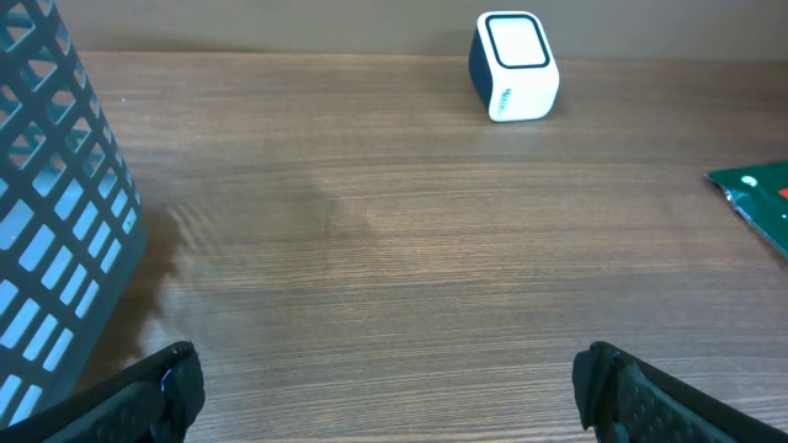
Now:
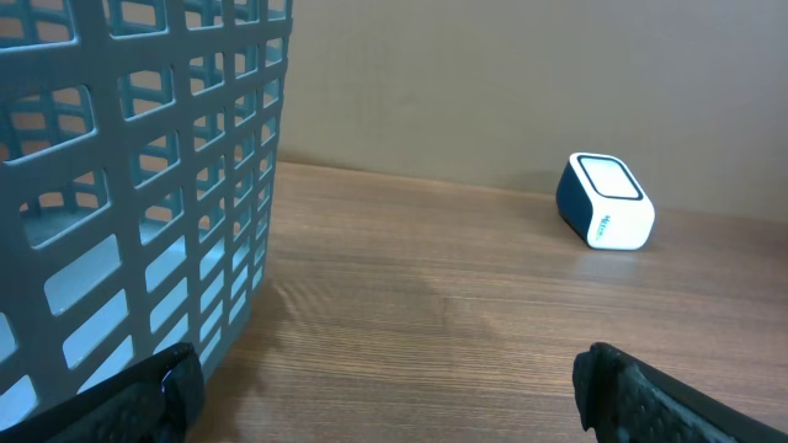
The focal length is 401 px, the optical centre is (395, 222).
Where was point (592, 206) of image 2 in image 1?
[493, 79]
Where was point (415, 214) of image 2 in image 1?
[316, 104]
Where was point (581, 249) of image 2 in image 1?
[484, 124]
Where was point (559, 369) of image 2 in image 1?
[424, 260]
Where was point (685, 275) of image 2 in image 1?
[581, 141]
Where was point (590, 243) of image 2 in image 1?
[492, 117]
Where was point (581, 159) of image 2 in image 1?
[490, 20]
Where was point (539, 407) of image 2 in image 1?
[397, 297]
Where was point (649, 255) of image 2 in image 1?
[553, 122]
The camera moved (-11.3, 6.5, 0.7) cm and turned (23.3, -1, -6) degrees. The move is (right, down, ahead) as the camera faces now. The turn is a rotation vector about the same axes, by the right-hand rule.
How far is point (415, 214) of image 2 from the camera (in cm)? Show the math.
Same point in image 1: (316, 104)
Lens distortion: small
Without the rotation = (316, 104) rotated by (-23.3, 1, 6) degrees = (330, 263)
Parallax in x = 330 - 415 = -85 px
Pixels from centre = 330 - 395 = -65 px
Depth = (focal length × move right - pixels from centre × move ahead) / parallax = (401 × (-11.3) - (-65) × 0.7) / (-85) = (-4531.3 - (-45.5)) / (-85) = -4485.8 / (-85) = 52.8 cm
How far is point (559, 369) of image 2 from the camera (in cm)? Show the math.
Same point in image 1: (424, 260)
Lens distortion: small
Without the rotation = (424, 260) rotated by (-23.3, 1, 6) degrees = (421, 445)
Parallax in x = 421 - 559 = -138 px
Pixels from centre = 421 - 395 = 26 px
Depth = (focal length × move right - pixels from centre × move ahead) / parallax = (401 × (-11.3) - 26 × 0.7) / (-138) = (-4531.3 - 18.2) / (-138) = -4549.5 / (-138) = 33.0 cm
